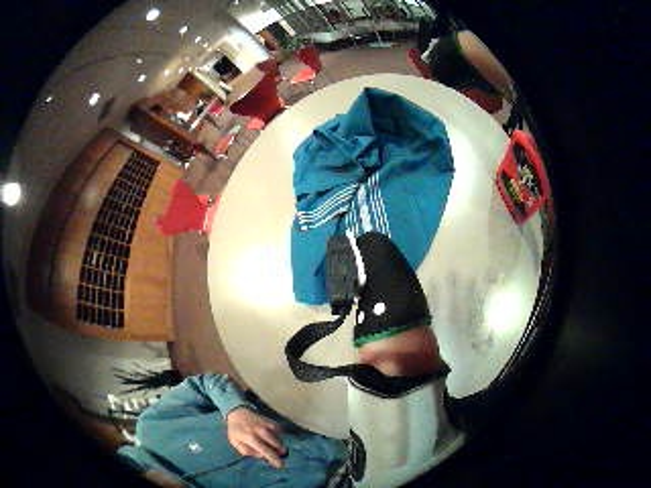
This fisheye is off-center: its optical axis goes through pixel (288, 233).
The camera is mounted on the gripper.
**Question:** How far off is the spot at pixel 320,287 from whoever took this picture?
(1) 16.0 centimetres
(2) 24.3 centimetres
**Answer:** (2)

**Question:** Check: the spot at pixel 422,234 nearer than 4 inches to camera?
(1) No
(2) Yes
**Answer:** (1)

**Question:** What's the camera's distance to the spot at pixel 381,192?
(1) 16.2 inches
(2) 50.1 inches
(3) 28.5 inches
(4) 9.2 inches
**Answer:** (4)

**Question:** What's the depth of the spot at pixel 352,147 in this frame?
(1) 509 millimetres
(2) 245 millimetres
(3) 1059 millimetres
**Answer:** (2)

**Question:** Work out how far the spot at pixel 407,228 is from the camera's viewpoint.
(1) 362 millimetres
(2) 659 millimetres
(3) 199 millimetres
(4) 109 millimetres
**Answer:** (3)

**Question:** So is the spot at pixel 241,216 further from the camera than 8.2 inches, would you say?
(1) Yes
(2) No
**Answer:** (1)

